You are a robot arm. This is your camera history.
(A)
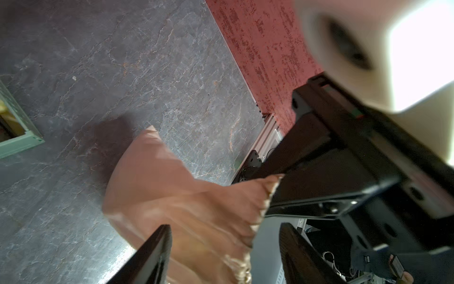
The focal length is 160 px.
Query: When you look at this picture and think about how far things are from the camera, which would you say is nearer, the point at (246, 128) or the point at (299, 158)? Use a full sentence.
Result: Measured from the camera, the closer of the point at (246, 128) and the point at (299, 158) is the point at (299, 158).
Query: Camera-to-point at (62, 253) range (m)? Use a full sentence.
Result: The distance between the lens and the point at (62, 253) is 0.269 meters.
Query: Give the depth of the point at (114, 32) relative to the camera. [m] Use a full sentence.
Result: Measured from the camera, the point at (114, 32) is 0.346 meters away.
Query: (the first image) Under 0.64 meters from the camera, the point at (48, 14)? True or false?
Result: True.
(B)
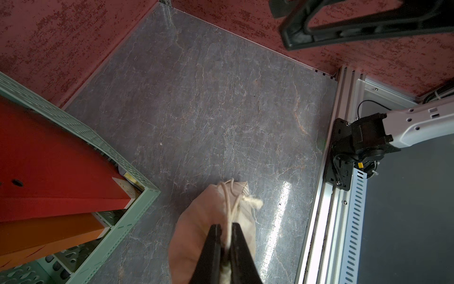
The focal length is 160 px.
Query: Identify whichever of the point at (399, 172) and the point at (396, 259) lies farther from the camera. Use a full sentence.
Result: Out of the point at (399, 172) and the point at (396, 259), the one further from the camera is the point at (399, 172).
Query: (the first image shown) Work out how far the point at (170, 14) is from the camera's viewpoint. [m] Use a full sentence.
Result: The distance from the camera to the point at (170, 14) comes out to 0.439 meters.
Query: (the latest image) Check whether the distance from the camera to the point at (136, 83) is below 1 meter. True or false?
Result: True.
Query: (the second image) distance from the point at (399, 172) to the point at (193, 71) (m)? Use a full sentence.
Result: A straight line from the point at (399, 172) to the point at (193, 71) would be 0.684 meters long.
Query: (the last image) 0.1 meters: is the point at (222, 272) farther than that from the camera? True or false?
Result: False.
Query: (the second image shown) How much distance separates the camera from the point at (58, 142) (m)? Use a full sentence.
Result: The distance from the camera to the point at (58, 142) comes out to 0.235 meters.
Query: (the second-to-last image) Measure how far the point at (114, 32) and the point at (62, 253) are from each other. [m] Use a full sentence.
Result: The straight-line distance between the point at (114, 32) and the point at (62, 253) is 0.407 meters.
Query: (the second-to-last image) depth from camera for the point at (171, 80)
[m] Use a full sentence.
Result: The point at (171, 80) has a depth from the camera of 0.428 meters.
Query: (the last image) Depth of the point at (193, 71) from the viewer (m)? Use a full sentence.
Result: The point at (193, 71) has a depth from the camera of 0.516 meters.
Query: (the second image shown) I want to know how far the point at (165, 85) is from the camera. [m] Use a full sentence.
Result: The distance from the camera to the point at (165, 85) is 0.489 meters.
